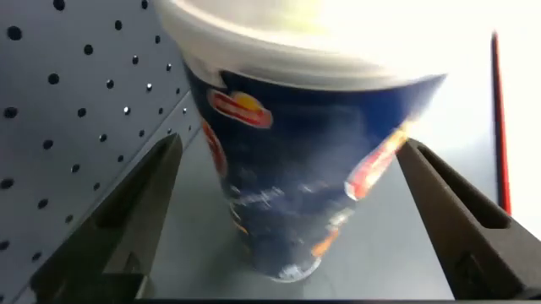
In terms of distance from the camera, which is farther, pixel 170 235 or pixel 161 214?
pixel 170 235

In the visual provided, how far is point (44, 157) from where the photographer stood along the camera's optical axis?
0.486ft

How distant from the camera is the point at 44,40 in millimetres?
130

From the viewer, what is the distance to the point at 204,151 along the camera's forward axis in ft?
0.88

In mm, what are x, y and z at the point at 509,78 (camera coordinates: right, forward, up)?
(284, 328, 96)

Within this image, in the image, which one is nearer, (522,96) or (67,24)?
(67,24)

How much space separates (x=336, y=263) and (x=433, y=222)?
4.83 inches

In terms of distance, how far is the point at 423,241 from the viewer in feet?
0.70

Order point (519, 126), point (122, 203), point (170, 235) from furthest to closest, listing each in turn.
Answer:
point (519, 126)
point (170, 235)
point (122, 203)

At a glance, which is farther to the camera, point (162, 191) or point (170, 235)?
point (170, 235)

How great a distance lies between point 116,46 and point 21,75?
54 millimetres

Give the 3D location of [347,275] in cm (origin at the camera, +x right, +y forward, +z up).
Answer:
(5.6, 20.3, -8.6)

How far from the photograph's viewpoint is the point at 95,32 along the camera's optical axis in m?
0.15

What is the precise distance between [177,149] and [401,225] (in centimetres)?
18.8

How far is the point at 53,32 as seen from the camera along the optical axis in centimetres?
13.3

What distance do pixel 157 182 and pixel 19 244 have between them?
0.12m

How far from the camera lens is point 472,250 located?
0.08 meters

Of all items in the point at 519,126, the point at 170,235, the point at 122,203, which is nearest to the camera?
the point at 122,203

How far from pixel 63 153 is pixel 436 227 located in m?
0.19

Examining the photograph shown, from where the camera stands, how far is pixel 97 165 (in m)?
0.18

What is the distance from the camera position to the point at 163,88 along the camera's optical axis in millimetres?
215

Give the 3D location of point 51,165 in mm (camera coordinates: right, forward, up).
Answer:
(-122, 153, -4)

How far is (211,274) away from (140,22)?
18.1 centimetres
